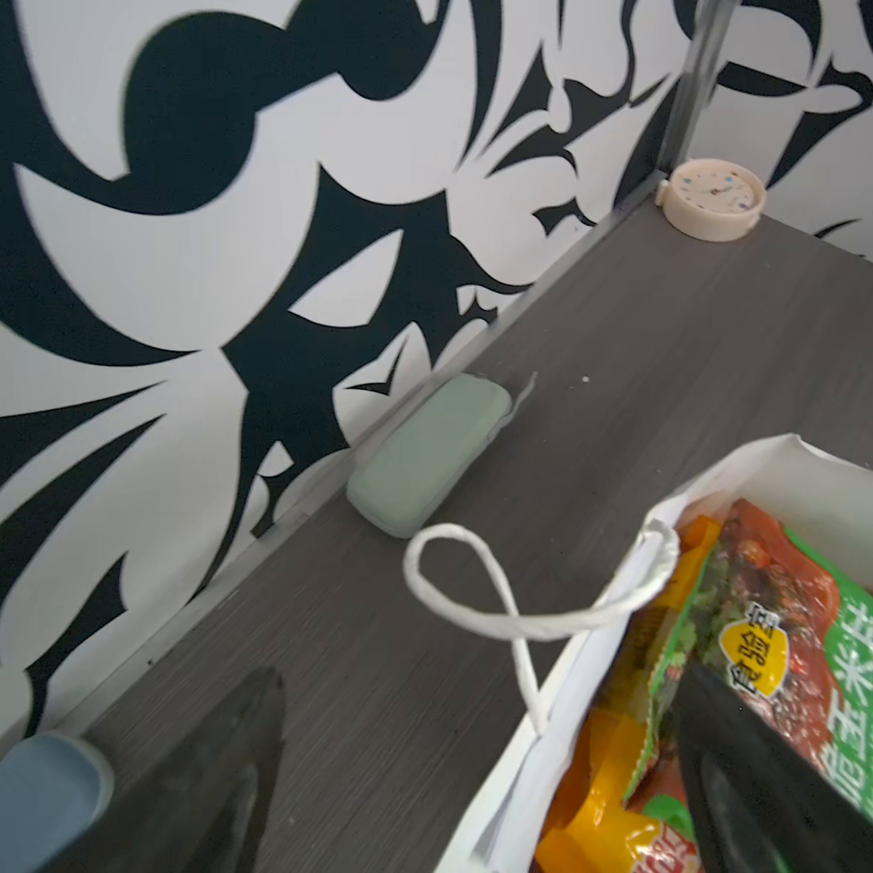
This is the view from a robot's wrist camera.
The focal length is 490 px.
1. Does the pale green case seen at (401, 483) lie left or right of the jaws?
Left.
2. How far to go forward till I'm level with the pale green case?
Approx. 0.298 m.
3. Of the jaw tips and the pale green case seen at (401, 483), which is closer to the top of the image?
The pale green case seen at (401, 483).
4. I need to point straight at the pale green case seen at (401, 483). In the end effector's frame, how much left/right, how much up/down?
Left by 0.060 m; down by 0.153 m.
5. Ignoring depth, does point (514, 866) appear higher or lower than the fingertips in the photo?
Lower.
